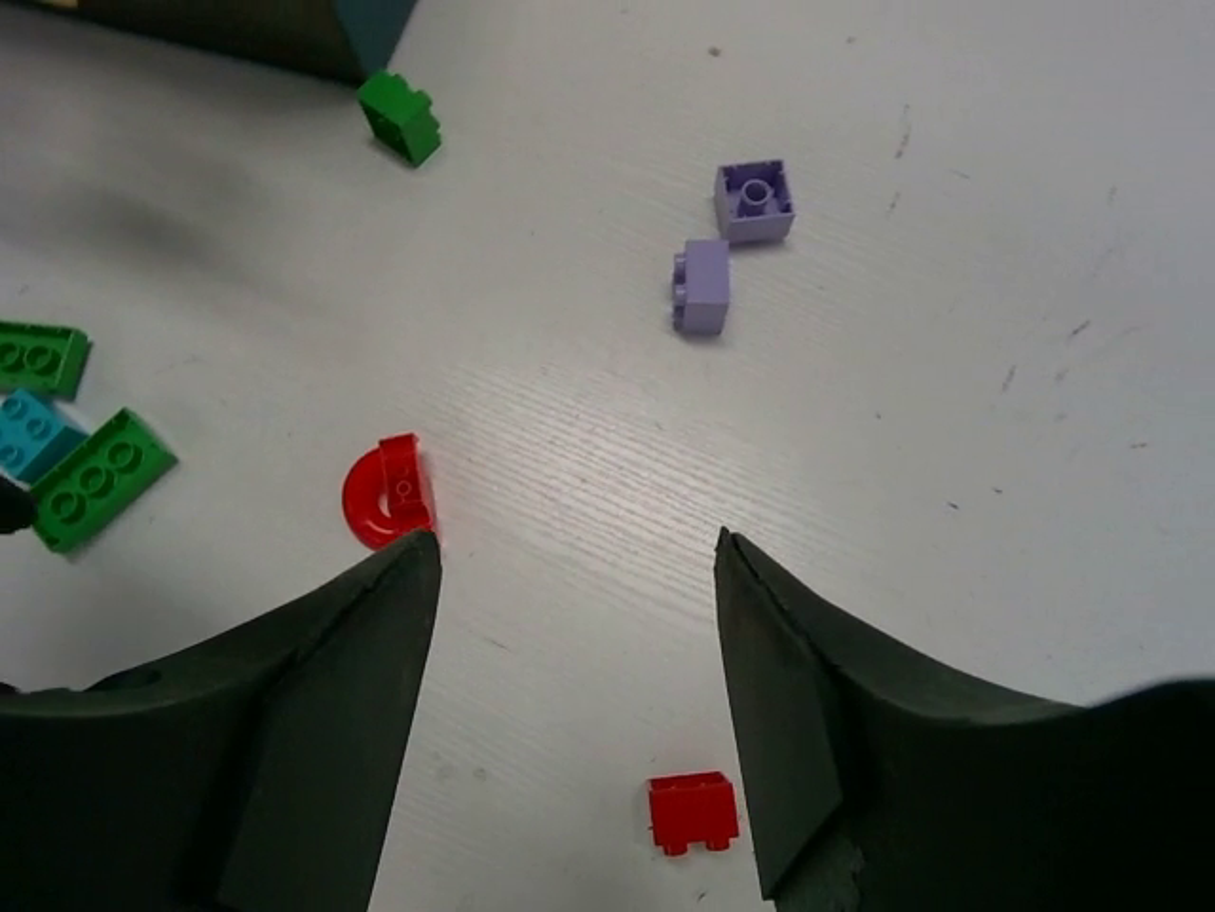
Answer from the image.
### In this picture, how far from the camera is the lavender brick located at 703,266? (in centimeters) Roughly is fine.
33 centimeters

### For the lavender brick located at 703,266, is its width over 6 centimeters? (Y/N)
N

